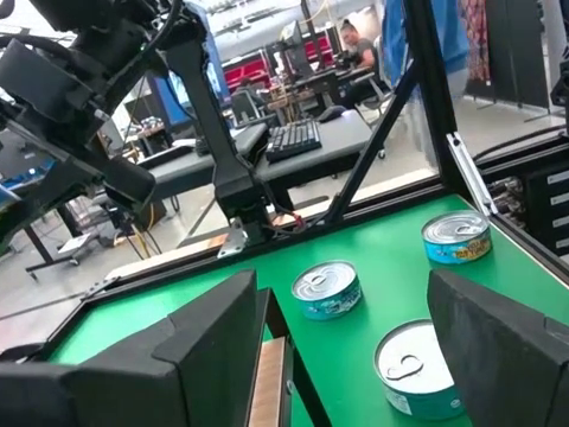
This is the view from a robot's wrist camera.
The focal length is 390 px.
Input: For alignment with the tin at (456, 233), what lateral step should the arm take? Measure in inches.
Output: 7 inches right
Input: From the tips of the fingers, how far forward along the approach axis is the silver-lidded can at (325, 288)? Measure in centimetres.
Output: 31 centimetres
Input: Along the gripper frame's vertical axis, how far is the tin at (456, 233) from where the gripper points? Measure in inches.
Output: 5 inches down
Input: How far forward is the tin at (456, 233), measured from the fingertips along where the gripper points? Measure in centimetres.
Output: 35 centimetres
